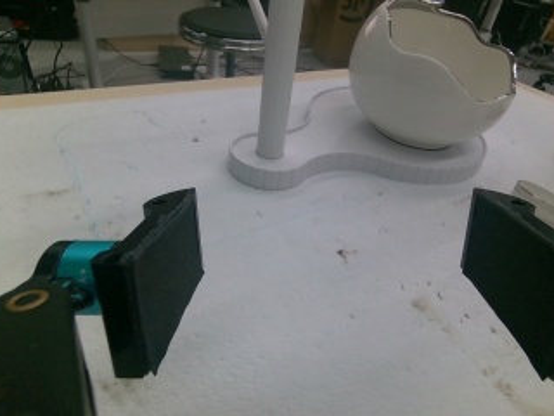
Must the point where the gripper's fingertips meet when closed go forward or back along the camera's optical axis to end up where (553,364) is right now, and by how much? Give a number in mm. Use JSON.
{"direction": "back", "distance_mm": 45}

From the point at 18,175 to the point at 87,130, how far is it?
67 mm

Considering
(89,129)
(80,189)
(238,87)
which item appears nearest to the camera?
(80,189)

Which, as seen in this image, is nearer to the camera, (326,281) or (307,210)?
(326,281)

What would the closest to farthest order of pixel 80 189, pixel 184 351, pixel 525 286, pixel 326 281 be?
1. pixel 525 286
2. pixel 184 351
3. pixel 326 281
4. pixel 80 189

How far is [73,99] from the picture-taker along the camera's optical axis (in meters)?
0.335

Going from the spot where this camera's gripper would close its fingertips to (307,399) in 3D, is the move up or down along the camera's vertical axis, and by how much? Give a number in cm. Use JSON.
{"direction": "down", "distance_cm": 7.0}

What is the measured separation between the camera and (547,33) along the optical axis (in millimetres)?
3306

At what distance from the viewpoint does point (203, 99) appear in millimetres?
368

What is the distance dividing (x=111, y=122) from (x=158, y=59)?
6.732 feet

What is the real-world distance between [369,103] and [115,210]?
0.200m

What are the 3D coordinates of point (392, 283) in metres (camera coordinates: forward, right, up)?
(0.205, 0.064, -0.042)

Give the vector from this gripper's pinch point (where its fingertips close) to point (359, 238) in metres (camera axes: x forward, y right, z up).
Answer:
(0.120, 0.035, -0.011)

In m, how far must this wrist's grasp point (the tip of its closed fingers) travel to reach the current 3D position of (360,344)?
0.085

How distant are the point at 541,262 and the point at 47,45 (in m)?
2.682

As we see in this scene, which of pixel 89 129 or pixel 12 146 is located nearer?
pixel 12 146

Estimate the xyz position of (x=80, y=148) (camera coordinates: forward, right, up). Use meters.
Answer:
(0.277, -0.140, 0.043)

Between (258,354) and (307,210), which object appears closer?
(258,354)

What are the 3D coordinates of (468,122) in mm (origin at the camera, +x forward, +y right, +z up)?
(268, 141, 63)

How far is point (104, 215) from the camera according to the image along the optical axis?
0.224m

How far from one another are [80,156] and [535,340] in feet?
0.916

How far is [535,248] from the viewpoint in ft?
0.238

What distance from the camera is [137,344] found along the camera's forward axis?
7.2 cm

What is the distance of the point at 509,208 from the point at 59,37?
272.4cm

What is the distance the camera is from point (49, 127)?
29.4cm

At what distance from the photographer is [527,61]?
3.323m

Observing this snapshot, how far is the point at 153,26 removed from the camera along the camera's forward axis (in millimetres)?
1679
